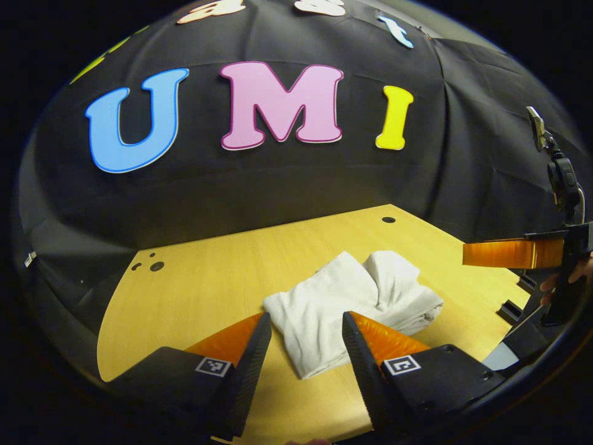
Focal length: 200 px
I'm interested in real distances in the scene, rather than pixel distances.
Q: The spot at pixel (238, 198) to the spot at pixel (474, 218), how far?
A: about 1131mm
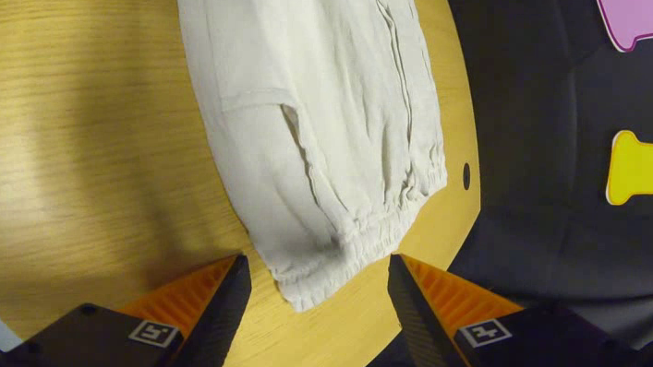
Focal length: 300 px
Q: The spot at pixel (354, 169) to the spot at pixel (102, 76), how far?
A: about 164mm
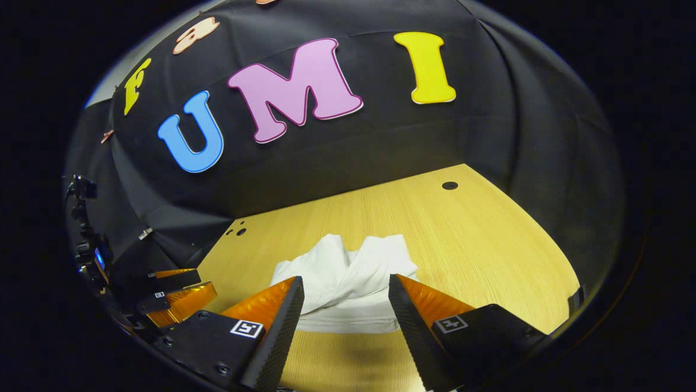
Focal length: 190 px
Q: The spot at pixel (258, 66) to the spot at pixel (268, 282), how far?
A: about 696mm
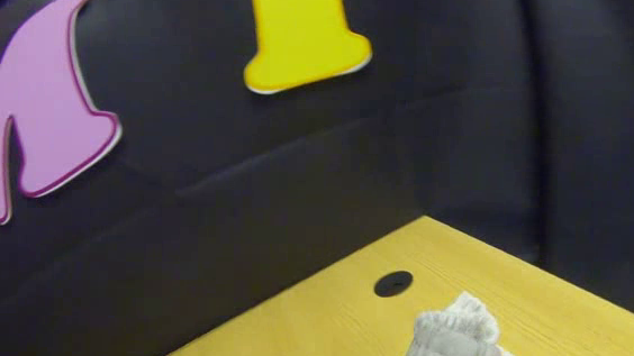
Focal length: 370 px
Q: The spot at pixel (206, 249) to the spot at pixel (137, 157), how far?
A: about 180mm
